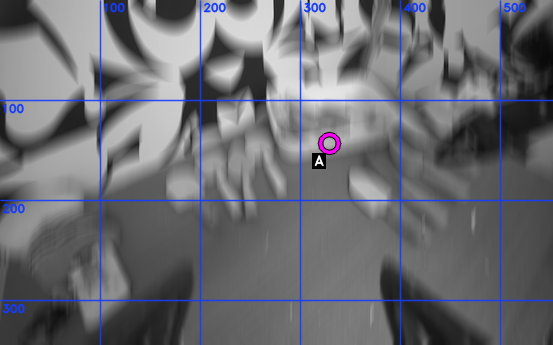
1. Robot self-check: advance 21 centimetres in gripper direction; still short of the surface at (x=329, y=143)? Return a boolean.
True
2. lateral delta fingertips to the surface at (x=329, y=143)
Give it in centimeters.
Compared with the fingertips, the surface at (x=329, y=143) sits off to the side by 12.0 centimetres to the right.
